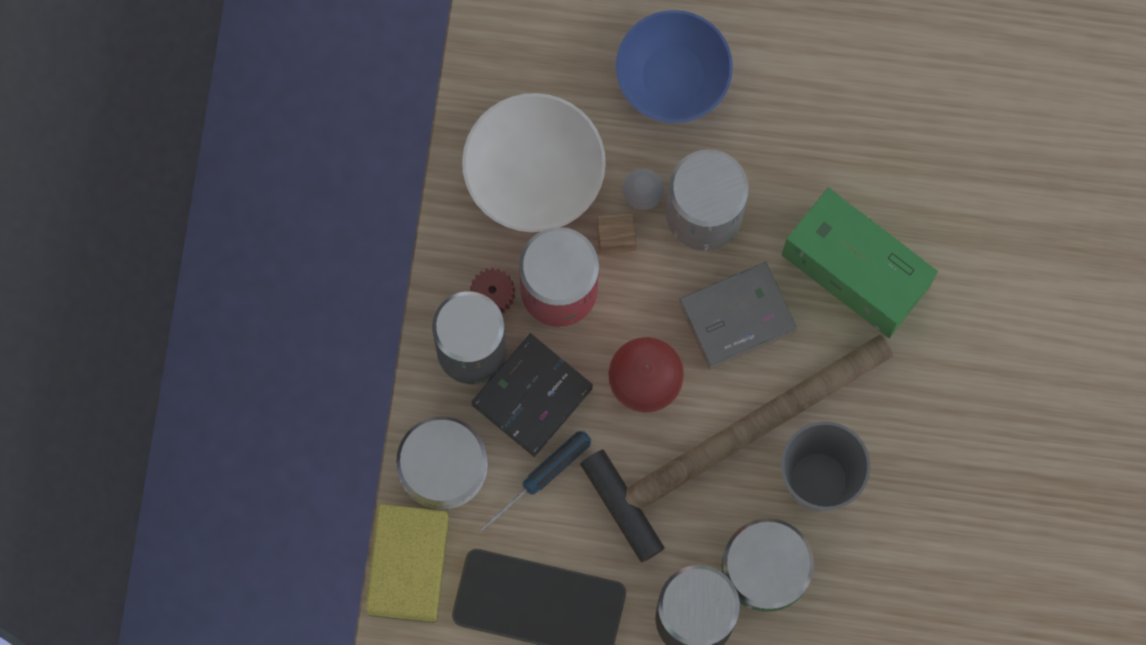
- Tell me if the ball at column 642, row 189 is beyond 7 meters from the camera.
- no
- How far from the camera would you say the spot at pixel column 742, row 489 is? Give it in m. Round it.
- around 3.2 meters
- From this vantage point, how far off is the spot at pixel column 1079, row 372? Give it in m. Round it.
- around 3.2 meters
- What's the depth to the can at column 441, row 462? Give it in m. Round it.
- around 3.1 meters
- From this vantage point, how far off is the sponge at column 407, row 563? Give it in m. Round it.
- around 3.1 meters
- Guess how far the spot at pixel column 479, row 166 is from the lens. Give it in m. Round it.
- around 3.2 meters
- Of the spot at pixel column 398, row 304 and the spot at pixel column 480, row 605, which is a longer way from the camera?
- the spot at pixel column 398, row 304
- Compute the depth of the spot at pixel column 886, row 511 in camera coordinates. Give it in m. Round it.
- around 3.2 meters
